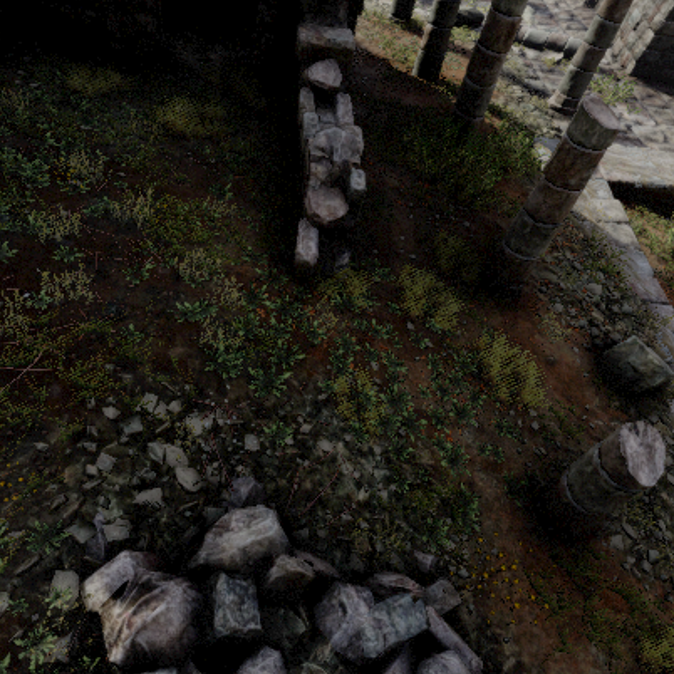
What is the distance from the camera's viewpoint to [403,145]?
896 centimetres

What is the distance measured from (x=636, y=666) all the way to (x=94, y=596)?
4.84 metres

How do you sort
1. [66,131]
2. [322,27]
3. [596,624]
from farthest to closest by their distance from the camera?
1. [322,27]
2. [66,131]
3. [596,624]

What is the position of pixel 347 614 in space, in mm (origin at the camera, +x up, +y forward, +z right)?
(-2060, 3888, 73)

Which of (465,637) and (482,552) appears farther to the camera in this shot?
(482,552)

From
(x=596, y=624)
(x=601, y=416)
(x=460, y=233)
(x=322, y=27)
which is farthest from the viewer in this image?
(x=460, y=233)

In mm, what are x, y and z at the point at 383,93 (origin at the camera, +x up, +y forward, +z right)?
(4834, 11037, 877)

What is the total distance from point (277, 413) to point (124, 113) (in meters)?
4.90

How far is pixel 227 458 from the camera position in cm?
464

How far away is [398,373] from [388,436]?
2.65ft

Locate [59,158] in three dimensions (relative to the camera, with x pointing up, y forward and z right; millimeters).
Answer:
(2014, 5984, -3155)

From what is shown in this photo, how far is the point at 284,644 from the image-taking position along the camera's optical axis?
3680 millimetres

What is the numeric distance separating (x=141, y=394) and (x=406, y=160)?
19.7ft

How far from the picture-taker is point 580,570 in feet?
17.6

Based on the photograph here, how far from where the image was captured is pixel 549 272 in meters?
8.79

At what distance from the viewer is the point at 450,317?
6.55 m

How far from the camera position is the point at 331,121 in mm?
7019

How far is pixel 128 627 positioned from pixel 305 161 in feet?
17.3

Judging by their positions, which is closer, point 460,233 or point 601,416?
point 601,416

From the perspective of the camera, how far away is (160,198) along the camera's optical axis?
6.12 metres

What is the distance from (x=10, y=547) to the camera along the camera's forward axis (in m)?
3.26

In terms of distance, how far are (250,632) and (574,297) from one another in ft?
23.2
